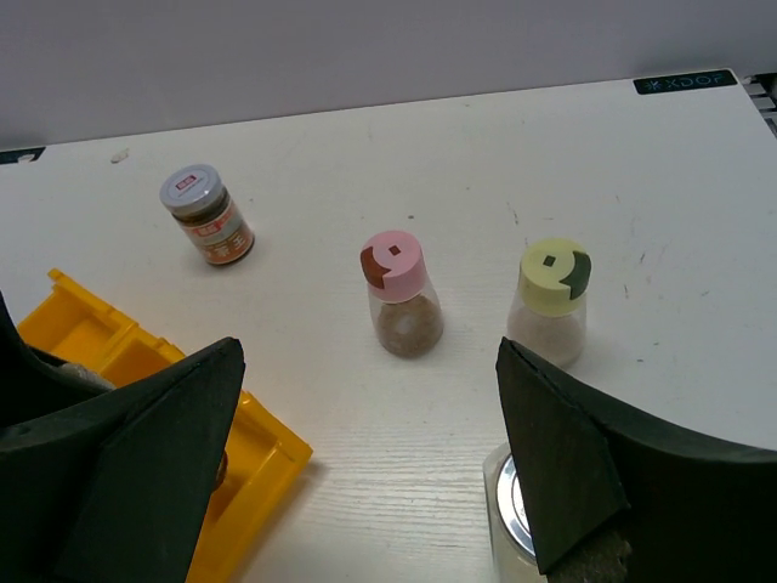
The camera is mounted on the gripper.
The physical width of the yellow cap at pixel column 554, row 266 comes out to 4 centimeters.
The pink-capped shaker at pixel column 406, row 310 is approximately 5 centimeters in width.
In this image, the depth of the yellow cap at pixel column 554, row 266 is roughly 33 centimeters.
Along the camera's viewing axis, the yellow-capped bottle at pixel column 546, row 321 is 35 centimeters out.
